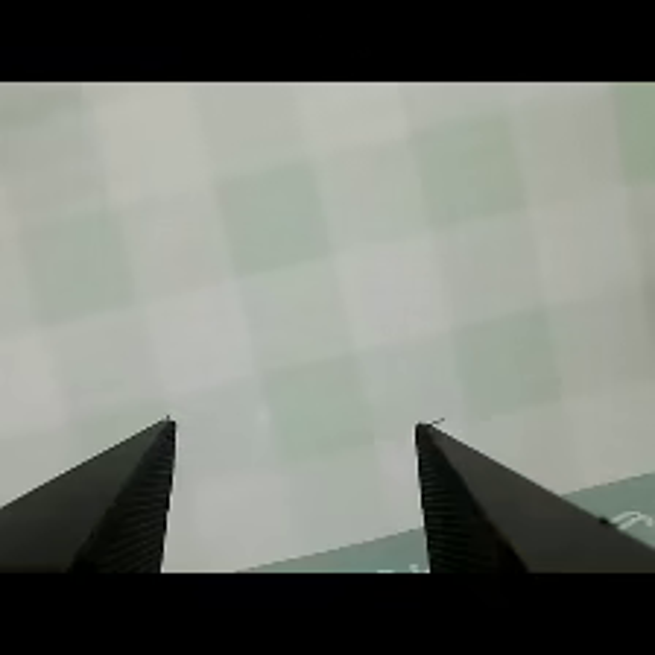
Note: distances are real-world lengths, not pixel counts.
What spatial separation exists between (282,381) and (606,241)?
0.455ft

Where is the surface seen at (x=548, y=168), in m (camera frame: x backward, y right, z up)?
(-0.272, 0.094, 0.066)

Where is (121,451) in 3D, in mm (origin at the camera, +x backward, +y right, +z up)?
(-107, -28, -17)

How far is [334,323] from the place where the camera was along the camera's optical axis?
277 millimetres

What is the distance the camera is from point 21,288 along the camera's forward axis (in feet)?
0.897

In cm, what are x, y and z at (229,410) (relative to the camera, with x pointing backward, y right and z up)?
(-28.0, -3.0, -2.9)

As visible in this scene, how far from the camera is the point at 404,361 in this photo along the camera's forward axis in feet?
0.915

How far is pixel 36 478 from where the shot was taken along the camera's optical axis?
28.1 centimetres

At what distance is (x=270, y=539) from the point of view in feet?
0.938

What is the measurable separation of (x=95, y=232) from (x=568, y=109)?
0.188 meters

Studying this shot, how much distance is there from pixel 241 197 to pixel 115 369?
0.084 m

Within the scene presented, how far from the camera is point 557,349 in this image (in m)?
0.280

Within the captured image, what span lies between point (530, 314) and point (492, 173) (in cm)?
5.7

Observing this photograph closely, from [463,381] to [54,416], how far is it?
0.163 m

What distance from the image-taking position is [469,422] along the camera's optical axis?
282 millimetres

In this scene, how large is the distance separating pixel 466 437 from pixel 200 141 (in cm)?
15.6

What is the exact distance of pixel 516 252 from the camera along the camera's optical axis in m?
0.275

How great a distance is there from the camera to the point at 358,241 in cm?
27.4
